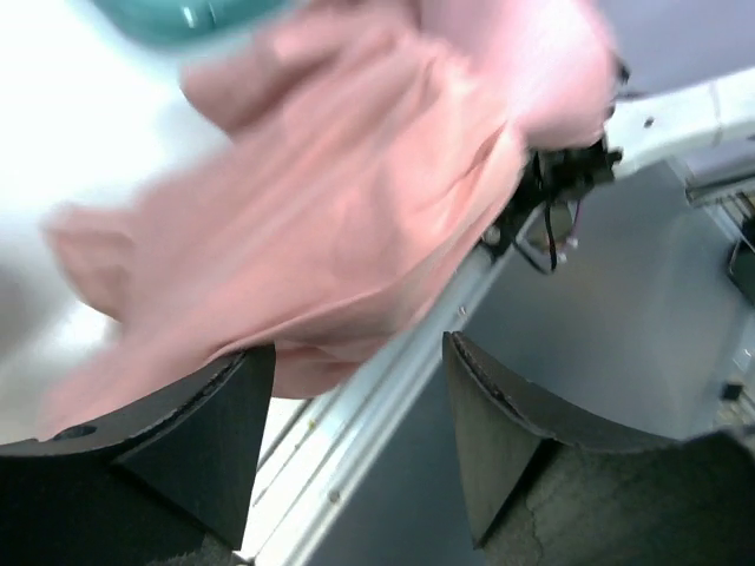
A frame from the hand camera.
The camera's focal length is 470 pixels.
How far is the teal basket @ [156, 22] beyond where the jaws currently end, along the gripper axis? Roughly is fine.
I'd say 12 in.
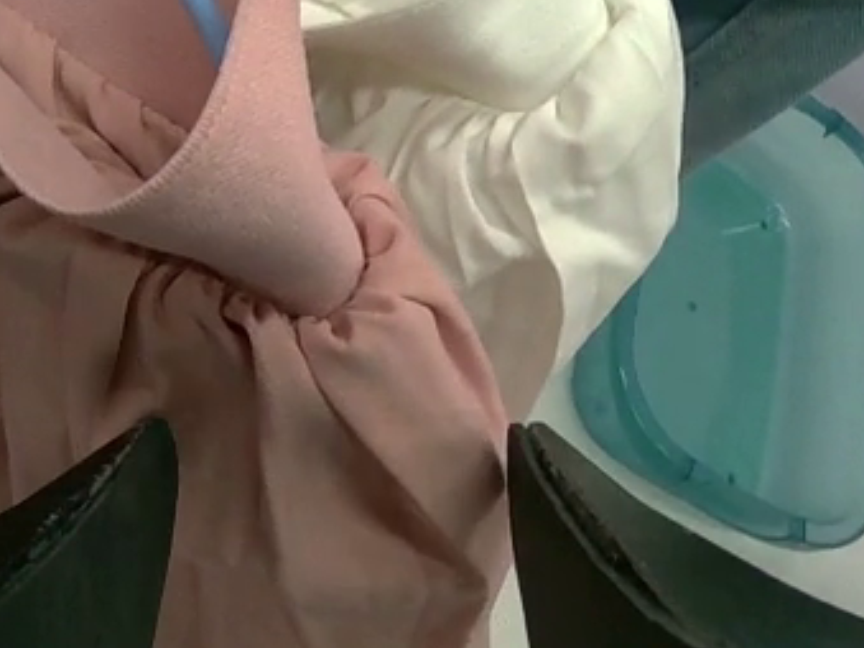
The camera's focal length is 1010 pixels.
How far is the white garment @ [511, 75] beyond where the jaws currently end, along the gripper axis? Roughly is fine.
I'd say 2 in.
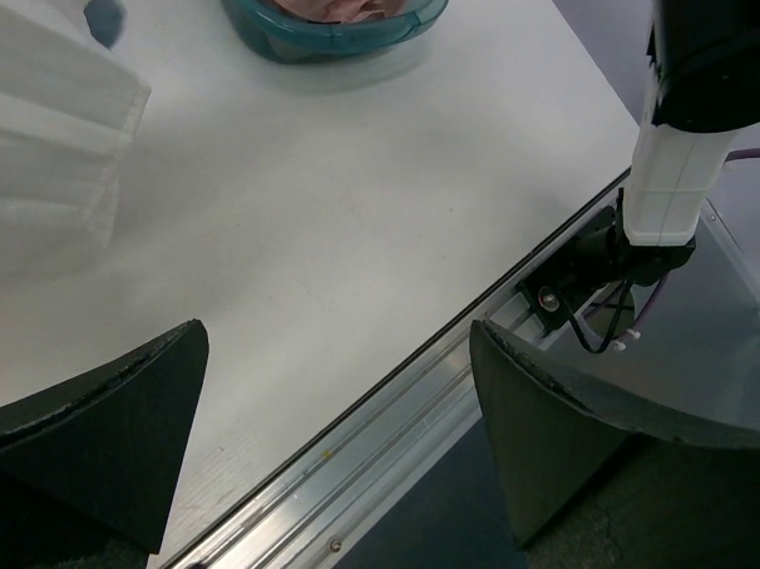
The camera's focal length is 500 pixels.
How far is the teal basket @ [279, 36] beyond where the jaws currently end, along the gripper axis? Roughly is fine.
I'd say 14 in.
